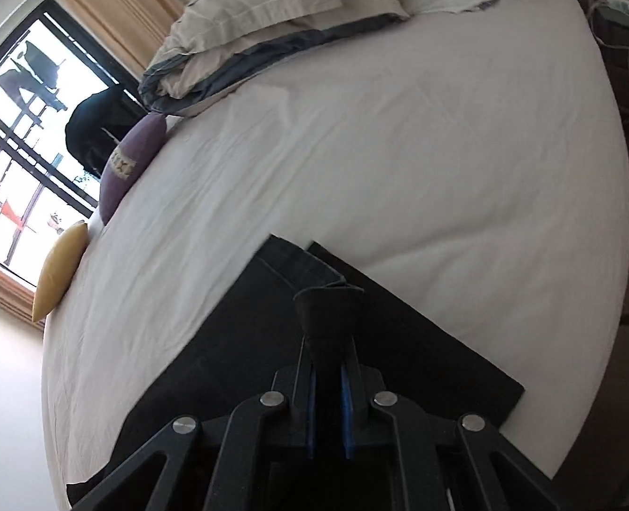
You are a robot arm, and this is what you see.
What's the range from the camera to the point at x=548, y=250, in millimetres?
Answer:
Around 143mm.
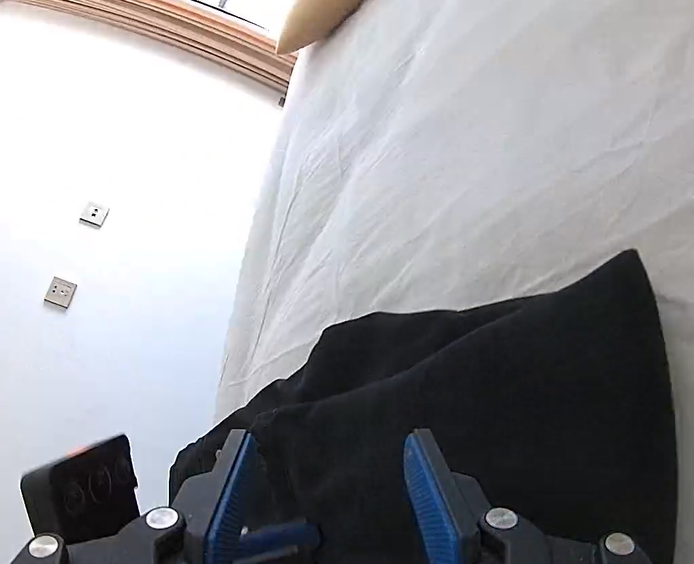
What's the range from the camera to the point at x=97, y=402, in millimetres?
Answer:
Around 1054mm.
